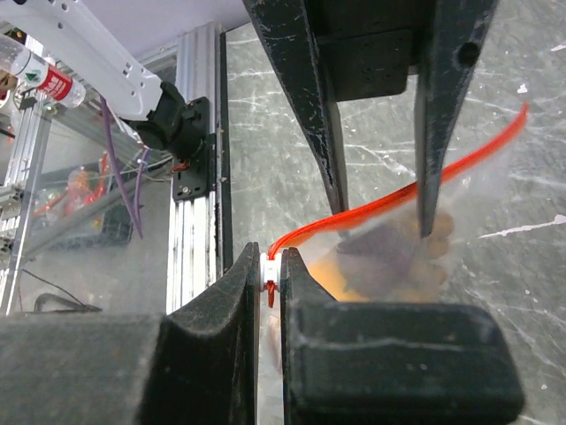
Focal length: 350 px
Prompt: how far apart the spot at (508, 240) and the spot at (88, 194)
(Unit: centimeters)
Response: 75.4 cm.

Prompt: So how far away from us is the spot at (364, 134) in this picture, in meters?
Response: 0.511 m.

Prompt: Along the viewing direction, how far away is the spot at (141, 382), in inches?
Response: 1.4 in.

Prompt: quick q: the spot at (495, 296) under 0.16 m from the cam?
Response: No.

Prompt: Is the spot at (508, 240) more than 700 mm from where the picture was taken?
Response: No.

